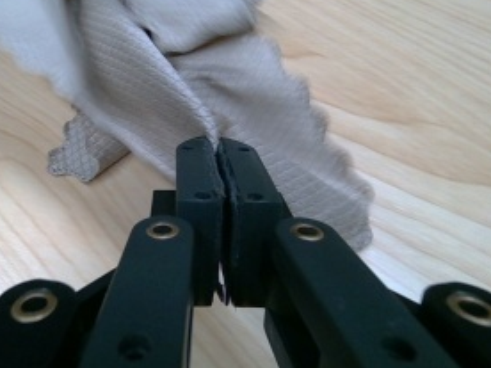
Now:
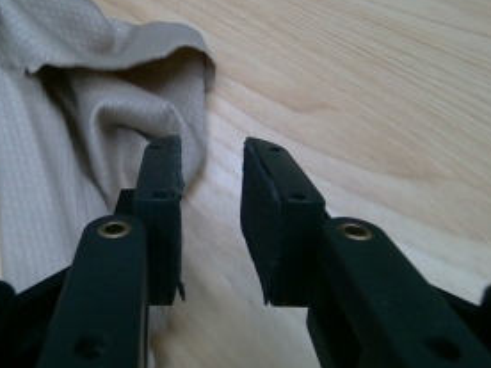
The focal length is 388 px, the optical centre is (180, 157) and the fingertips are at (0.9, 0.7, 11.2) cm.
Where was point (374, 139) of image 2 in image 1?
[360, 85]
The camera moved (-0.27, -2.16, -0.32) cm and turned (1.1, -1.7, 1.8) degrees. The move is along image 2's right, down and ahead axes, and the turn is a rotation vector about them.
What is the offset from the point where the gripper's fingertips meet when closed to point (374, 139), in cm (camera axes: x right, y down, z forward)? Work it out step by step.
Match in image 1: (360, 85)
Lens distortion: small
Corrected for the turn = (360, 85) rotated by (-1.1, 1.7, -1.8) degrees = (371, 86)
Disparity in y = 86 - 139 = -53 px
Pixels from centre = 86 - 157 = -71 px
Depth = (focal length * move down - pixels from centre * move ahead) / disparity = (388 * (-2.16) - (-71) * (-0.32)) / (-53) = (-838.08 - 22.72) / (-53) = -860.8 / (-53) = 16.2 cm
Right of the camera = (x - centre x) * depth / focal length = (374 - 180) * 16.2 / 388 = 8.1 cm
Down from the camera = (y - centre y) * depth / focal length = (139 - 157) * 16.2 / 388 = -0.8 cm
From the fingertips = (right, down, depth) - fingertips = (8.1, -0.8, 16.2) - (0.9, 0.7, 11.2) = (7.2, -1.5, 5.0) cm
Between the fingers? no
